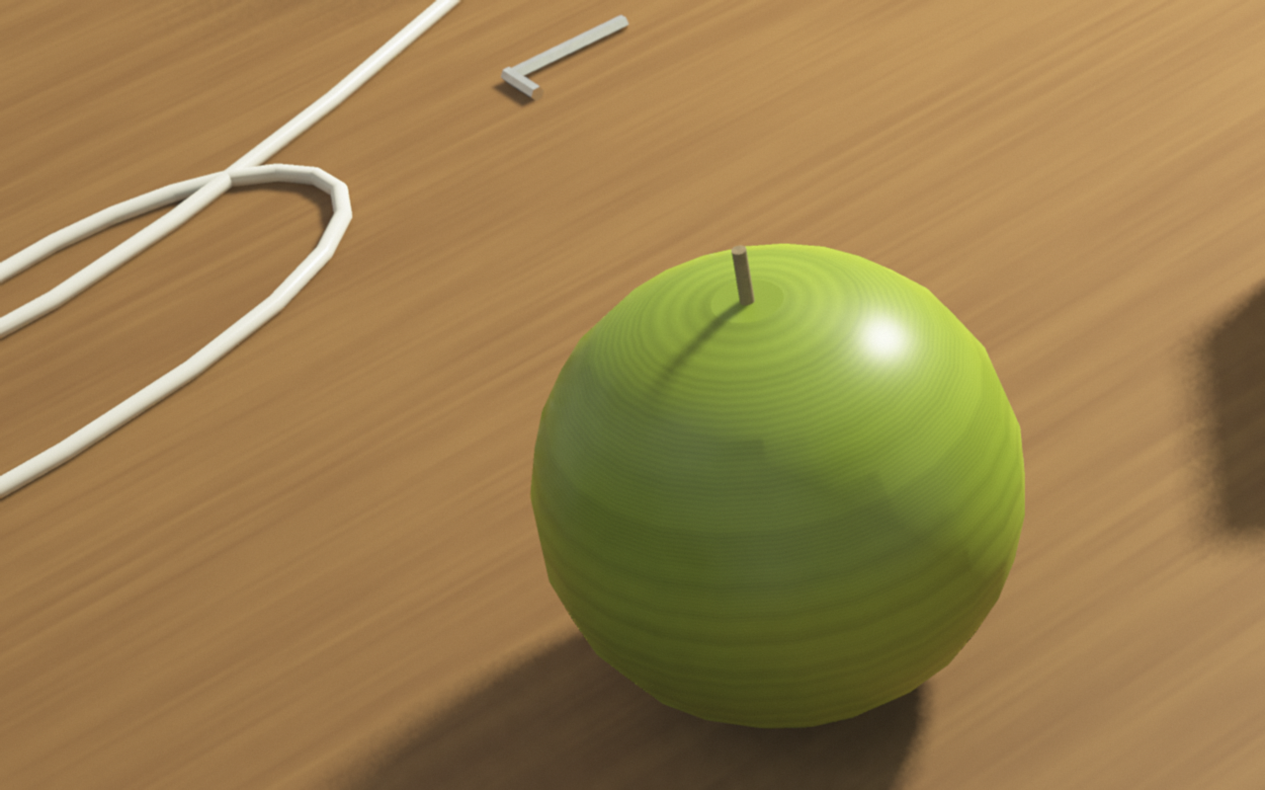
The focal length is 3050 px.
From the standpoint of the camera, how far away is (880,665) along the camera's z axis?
1.625 feet

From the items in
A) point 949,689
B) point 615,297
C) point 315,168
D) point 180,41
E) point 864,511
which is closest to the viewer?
point 864,511

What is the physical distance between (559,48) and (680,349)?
0.803 ft

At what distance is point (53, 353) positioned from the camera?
2.168 ft

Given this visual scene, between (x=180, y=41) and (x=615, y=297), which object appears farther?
(x=180, y=41)

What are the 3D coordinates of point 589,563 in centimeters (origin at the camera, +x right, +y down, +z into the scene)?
(-0.7, 2.7, 49.8)

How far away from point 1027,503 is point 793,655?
9.5cm

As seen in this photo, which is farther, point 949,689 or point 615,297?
point 615,297

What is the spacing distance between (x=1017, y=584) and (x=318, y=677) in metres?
0.129

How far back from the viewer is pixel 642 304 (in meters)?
0.509

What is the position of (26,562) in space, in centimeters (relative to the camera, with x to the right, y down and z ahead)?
(-12.0, 3.3, 60.2)

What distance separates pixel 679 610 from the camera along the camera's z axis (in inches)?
19.25

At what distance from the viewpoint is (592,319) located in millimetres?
639

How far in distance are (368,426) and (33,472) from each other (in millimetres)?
69

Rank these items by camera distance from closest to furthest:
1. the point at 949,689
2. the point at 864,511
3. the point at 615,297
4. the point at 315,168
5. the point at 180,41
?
the point at 864,511 < the point at 949,689 < the point at 615,297 < the point at 315,168 < the point at 180,41

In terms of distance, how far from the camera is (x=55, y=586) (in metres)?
0.595

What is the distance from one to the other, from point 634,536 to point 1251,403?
152 mm

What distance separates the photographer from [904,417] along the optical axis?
487 millimetres

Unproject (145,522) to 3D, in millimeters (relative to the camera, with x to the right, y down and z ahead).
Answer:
(-97, 25, 607)

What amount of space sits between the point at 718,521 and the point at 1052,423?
0.125m

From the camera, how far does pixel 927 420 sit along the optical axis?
489 mm

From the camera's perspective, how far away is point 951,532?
19.30 inches

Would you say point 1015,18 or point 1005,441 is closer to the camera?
point 1005,441
